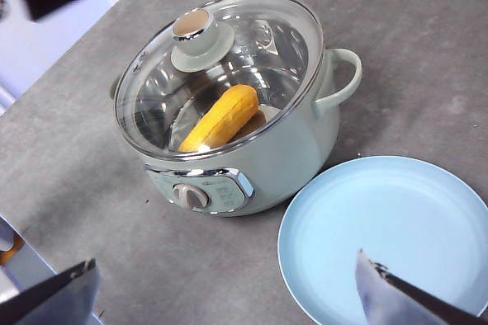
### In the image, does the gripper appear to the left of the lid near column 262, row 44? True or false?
true

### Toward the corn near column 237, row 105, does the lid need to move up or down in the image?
down

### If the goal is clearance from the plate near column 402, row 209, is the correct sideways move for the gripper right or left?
left

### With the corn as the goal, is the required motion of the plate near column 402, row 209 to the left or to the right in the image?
left

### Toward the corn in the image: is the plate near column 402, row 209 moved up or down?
up

